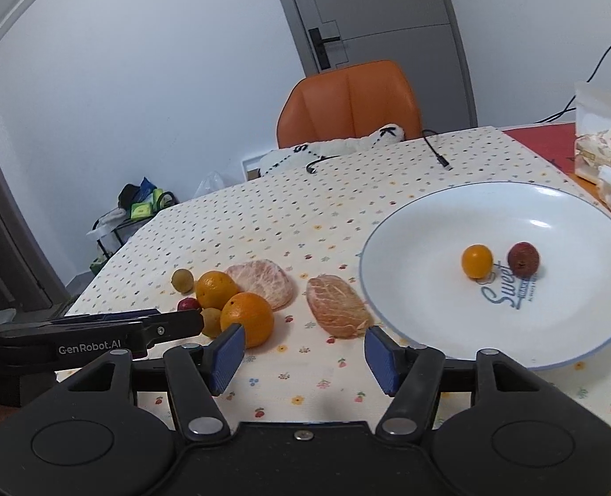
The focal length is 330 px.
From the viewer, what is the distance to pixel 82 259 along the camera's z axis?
2.333 metres

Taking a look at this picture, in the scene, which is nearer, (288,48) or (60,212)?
(288,48)

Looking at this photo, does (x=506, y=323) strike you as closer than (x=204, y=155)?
Yes

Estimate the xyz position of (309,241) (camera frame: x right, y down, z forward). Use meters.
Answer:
(0.005, -0.007, 0.363)

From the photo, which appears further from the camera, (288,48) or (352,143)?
(288,48)

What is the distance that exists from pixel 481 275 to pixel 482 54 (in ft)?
5.225

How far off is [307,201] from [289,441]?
42.6cm

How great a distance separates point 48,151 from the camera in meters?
1.846

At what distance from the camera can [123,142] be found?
1830mm

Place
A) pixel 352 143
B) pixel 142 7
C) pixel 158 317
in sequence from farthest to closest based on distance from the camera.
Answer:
pixel 142 7
pixel 352 143
pixel 158 317

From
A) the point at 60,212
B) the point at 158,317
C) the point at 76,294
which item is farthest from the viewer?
the point at 76,294

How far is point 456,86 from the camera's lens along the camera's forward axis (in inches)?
61.05

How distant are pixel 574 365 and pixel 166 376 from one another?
0.211 m

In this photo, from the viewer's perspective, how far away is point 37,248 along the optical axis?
2160mm

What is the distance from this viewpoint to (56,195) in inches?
80.15

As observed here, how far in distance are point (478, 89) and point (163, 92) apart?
69.91 inches

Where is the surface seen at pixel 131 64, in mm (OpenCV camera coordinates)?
(-1045, -1115, 1567)

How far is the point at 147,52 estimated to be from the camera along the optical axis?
5.026ft

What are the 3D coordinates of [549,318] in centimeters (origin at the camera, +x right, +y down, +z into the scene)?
(16.1, 4.6, 17.0)

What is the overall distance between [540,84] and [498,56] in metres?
0.340

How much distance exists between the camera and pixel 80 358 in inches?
5.18

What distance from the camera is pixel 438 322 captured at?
206 millimetres

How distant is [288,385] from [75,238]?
2758 mm
